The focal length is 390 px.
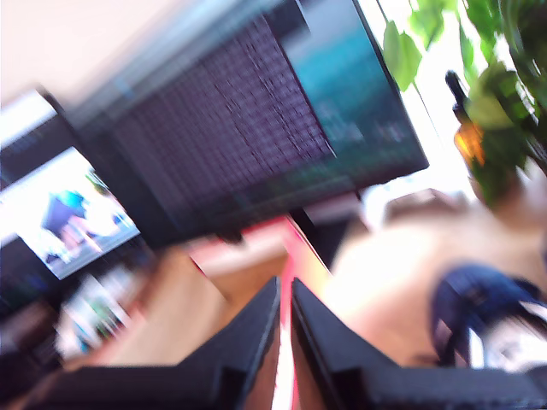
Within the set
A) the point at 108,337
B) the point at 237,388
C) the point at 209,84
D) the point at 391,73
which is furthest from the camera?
the point at 108,337

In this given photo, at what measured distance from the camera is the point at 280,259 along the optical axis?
601 mm

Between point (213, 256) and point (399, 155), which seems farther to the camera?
point (213, 256)

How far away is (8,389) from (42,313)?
0.173 meters

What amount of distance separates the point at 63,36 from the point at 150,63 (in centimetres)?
21.8

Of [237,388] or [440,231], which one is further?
[440,231]

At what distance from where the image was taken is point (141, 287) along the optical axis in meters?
0.856

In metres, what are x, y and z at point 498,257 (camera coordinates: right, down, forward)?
(0.251, 0.060, 0.447)

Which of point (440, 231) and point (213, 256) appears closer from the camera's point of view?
point (440, 231)

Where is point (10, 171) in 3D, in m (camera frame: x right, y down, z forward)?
(-0.534, -0.068, 0.780)

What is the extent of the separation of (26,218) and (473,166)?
0.849 meters

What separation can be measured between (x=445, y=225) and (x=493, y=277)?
0.682 ft

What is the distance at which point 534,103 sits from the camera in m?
0.397

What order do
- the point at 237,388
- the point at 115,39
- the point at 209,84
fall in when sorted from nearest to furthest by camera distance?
1. the point at 237,388
2. the point at 209,84
3. the point at 115,39

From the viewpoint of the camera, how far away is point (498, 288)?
1.054 feet

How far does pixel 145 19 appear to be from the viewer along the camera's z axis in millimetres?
617

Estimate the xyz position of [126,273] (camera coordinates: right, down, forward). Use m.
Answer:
(-0.356, 0.162, 0.918)

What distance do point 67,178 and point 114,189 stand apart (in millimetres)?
134

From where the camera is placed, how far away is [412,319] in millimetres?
439

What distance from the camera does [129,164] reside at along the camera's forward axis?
0.675 metres

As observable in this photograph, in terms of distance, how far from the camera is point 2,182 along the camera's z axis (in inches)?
31.19

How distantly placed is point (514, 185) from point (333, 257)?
27.7 centimetres

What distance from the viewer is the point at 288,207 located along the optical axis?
57.8 centimetres
